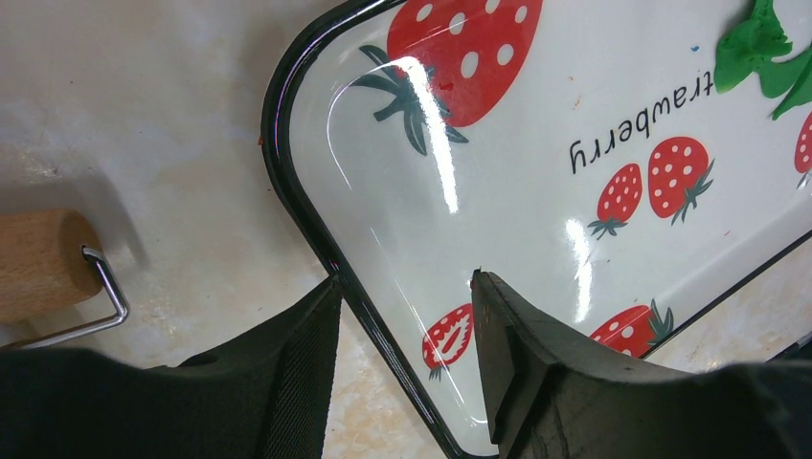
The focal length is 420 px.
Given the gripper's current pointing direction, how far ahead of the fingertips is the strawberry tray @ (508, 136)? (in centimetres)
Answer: 6.2 cm.
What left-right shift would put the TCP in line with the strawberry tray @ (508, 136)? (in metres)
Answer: Right 0.041 m.
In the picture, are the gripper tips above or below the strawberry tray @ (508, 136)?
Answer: Below.
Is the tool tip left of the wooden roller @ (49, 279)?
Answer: No.
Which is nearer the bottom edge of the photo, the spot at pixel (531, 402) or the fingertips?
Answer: The spot at pixel (531, 402).
